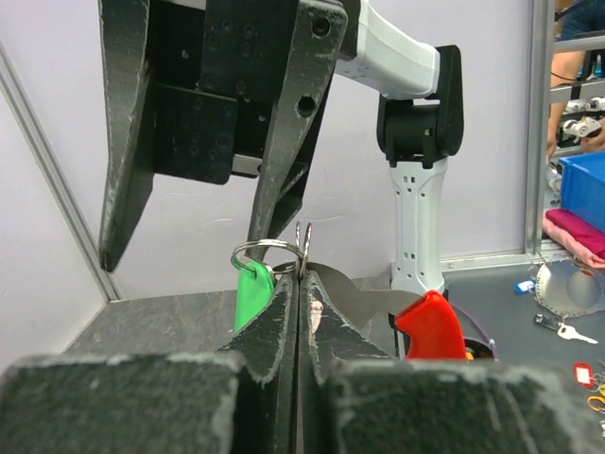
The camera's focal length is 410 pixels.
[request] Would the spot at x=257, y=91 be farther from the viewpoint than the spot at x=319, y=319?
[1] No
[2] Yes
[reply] [2] Yes
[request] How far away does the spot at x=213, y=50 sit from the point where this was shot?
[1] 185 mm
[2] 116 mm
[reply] [1] 185 mm
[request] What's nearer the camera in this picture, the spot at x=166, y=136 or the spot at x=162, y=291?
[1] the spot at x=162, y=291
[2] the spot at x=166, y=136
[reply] [2] the spot at x=166, y=136
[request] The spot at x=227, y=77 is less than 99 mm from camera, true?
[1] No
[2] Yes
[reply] [1] No
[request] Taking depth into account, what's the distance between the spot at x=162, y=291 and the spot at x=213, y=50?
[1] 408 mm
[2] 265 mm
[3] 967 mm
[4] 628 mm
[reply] [3] 967 mm
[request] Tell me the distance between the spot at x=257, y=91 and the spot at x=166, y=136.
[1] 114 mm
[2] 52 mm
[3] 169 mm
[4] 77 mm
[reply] [2] 52 mm
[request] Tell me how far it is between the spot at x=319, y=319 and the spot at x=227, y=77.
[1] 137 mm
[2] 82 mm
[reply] [1] 137 mm
